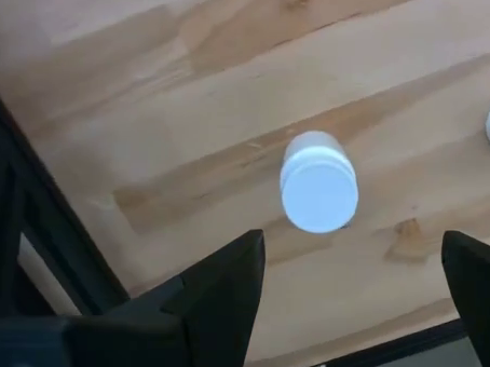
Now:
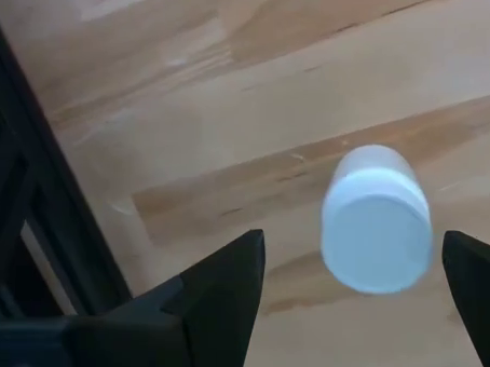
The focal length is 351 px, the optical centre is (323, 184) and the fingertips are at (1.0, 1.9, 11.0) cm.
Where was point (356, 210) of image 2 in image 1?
[306, 176]
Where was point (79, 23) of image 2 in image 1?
[50, 48]
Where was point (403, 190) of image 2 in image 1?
[336, 160]
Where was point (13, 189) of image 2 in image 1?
[9, 198]
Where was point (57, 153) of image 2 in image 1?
[37, 162]
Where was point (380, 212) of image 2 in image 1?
[322, 176]
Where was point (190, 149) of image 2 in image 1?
[161, 147]
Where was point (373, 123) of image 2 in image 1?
[311, 114]
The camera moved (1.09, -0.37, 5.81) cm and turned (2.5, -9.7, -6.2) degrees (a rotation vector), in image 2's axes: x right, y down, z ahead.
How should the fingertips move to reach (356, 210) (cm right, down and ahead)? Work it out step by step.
Match in image 1: (306, 176)
Lens distortion: small
With the camera's turn undone = (306, 176) rotated by (-2.5, 9.7, 6.2) degrees = (366, 193)
Disparity in y = 193 − 210 = -17 px
Pixels from centre = 193 − 184 = 9 px
Depth = (focal length × move down − pixels from centre × move ahead) ÷ disparity = (351 × (-0.37) − 9 × 5.81) ÷ (-17) = (-129.87 − 52.29) ÷ (-17) = -182.16 ÷ (-17) = 10.7 cm
Right of the camera = (x − centre x) × depth ÷ focal length = (356 − 323) × 10.7 ÷ 351 = 1.0 cm
Down from the camera = (y − centre y) × depth ÷ focal length = (210 − 184) × 10.7 ÷ 351 = 0.8 cm
Offset = (right, down, depth) − fingertips = (1.0, 0.8, 10.7) − (1.0, 1.9, 11.0) = (0.0, -1.1, -0.3) cm
Would closing now pinch that exact spot? maybe
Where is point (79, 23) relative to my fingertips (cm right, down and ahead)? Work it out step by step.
Match in image 1: (50, 48)
Lens distortion: small
With the camera's turn undone = (50, 48) rotated by (-2.5, 9.7, 6.2) degrees = (151, 56)
Disparity in x = 151 − 79 = 72 px
Pixels from centre = 151 − 323 = -172 px
Depth = (focal length × move right − pixels from centre × move ahead) ÷ disparity = (351 × 1.09 − (-172) × 5.81) ÷ 72 = (382.59 − (-999.32)) ÷ 72 = 1381.91 ÷ 72 = 19.2 cm
Right of the camera ≈ -13.6 cm
Down from the camera ≈ -9.0 cm
Offset = (right, down, depth) − fingertips = (-13.6, -9.0, 19.2) − (1.0, 1.9, 11.0) = (-14.6, -10.9, 8.2) cm
Would closing now pinch that exact spot? no
